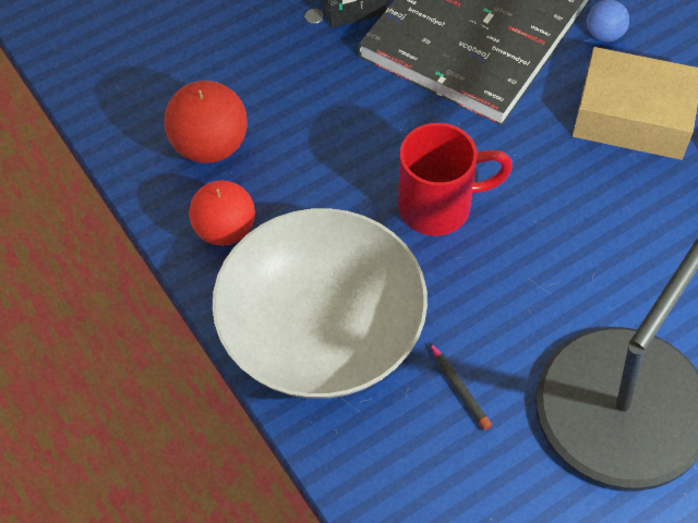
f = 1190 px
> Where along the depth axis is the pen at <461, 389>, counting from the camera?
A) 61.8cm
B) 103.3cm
B
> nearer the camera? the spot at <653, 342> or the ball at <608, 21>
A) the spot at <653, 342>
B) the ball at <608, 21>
A
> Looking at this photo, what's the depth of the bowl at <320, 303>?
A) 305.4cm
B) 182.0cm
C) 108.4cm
C
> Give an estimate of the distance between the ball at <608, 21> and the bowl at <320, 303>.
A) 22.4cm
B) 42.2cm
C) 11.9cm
B
